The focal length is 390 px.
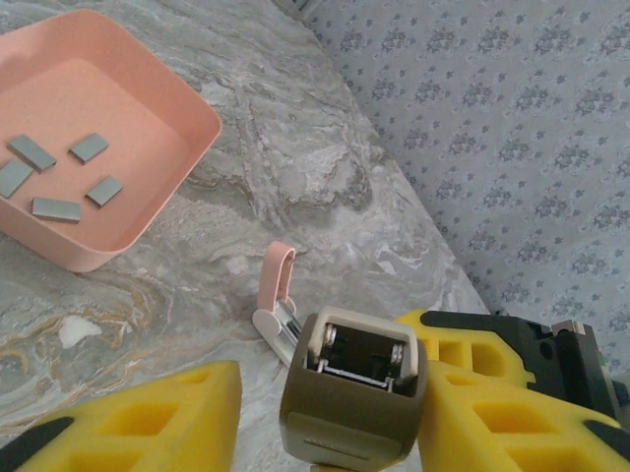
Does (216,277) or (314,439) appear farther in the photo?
(216,277)

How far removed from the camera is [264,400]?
0.949 ft

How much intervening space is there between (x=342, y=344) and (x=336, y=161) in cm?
47.7

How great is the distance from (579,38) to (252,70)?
490 millimetres

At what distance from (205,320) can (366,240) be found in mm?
265

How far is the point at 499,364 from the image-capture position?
0.125 metres

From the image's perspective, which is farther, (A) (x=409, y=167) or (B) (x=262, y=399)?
(A) (x=409, y=167)

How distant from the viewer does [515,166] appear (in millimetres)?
665

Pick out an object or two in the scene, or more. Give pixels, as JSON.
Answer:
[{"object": "salmon-pink tray", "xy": [148, 201]}]

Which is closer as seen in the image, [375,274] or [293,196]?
[293,196]

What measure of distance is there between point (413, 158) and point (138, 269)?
601 millimetres

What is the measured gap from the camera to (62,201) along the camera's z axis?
252mm

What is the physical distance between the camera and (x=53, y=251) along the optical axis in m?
0.217

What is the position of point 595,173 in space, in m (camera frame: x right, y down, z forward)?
(0.438, -0.101, 0.609)

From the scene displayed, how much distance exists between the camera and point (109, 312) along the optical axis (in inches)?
9.51

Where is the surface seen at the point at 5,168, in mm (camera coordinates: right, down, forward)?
(-191, -41, 232)

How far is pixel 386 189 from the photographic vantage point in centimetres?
61.5

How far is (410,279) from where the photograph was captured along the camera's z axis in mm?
533
